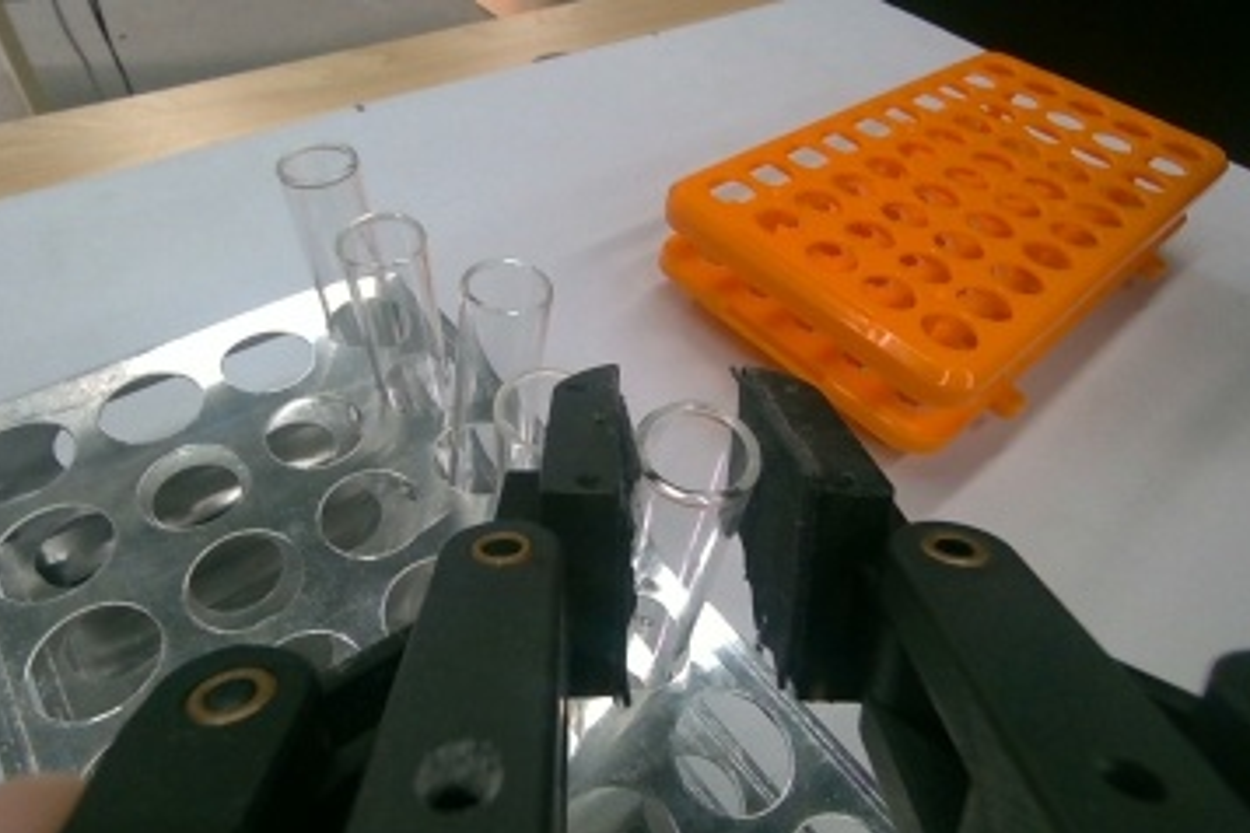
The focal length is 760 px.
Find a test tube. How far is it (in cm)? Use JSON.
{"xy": [320, 180], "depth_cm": 14.2}
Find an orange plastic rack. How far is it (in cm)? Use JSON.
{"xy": [905, 243], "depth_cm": 25.7}
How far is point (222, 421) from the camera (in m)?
0.15
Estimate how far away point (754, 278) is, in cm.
25.1
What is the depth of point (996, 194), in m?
0.29
